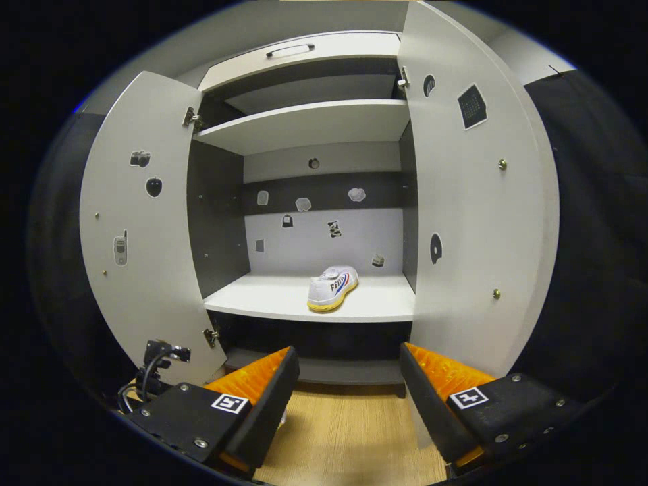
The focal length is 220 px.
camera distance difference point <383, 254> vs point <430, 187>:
38 centimeters.
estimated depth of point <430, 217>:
26 centimeters.
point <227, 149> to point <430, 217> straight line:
56 centimeters.
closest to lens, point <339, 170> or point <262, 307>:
Point <262, 307>.
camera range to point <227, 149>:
51 centimeters.
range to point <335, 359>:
50 centimeters.
